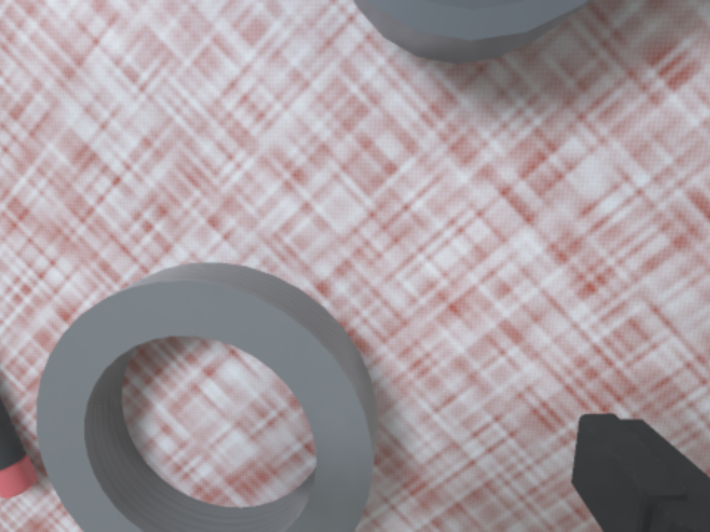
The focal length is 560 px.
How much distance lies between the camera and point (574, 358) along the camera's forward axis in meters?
0.178

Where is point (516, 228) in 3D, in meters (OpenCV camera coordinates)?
(0.048, -0.011, 0.170)

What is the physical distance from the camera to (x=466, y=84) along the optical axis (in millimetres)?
162

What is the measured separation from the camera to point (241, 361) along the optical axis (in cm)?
19.0

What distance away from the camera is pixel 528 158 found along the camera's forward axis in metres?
0.165

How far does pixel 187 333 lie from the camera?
0.536 ft

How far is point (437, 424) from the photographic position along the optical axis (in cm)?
18.8

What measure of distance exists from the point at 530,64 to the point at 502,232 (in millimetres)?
48

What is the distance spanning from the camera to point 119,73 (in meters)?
0.172

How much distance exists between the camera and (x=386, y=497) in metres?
0.196

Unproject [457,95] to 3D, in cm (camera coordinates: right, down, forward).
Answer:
(2.9, -4.9, 16.3)

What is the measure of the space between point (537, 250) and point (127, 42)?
14.0 cm

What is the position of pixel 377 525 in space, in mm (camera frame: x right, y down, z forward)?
(8, 92, 199)

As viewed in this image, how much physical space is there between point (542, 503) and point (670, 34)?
5.78 inches

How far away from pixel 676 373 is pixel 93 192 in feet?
0.632

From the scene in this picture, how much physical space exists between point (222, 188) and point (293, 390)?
0.067m

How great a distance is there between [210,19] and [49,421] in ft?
0.448

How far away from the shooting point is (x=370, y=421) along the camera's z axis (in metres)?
0.170
